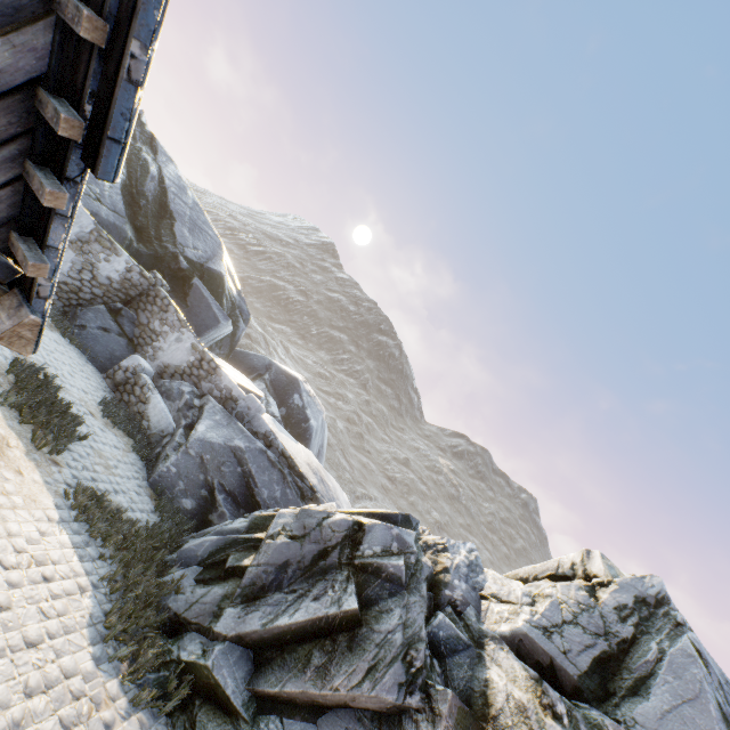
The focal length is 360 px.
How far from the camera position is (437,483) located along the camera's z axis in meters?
74.9

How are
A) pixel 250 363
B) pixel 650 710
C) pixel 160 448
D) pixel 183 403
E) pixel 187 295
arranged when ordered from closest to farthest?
pixel 650 710
pixel 160 448
pixel 183 403
pixel 187 295
pixel 250 363

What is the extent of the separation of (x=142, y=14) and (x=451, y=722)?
24.5 ft

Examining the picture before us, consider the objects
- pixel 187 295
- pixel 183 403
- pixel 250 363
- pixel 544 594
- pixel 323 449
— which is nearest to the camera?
pixel 544 594

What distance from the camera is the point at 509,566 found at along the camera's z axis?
73.7 metres

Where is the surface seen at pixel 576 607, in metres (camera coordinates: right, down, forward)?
(3.71, 4.25, 6.41)

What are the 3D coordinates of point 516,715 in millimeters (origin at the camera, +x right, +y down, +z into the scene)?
(2082, 4831, 5027)

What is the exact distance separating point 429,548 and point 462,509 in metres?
74.4

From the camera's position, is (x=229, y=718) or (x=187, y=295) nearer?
(x=229, y=718)

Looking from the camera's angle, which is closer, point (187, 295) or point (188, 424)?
point (188, 424)

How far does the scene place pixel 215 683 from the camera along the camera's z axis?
212 inches

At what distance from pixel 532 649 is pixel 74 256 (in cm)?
1493

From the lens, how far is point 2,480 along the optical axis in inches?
217

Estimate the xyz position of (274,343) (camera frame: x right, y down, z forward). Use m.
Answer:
(-13.70, -3.19, 55.12)

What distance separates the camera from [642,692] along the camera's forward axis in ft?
17.6

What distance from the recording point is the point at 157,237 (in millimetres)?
16234

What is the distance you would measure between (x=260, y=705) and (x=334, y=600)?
66.7 inches

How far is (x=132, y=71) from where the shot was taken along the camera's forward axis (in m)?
1.55

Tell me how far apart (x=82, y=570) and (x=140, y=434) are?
5293mm

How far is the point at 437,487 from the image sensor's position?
7306 centimetres

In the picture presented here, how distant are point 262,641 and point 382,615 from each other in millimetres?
2011

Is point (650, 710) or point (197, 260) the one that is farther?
point (197, 260)

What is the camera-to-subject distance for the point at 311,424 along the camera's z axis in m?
21.2
